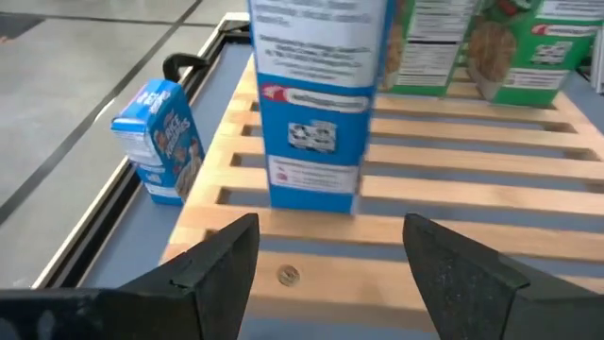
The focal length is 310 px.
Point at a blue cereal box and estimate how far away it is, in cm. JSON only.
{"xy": [154, 128], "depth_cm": 27.8}
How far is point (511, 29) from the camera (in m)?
0.193
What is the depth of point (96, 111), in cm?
188.0
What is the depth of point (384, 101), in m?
0.218
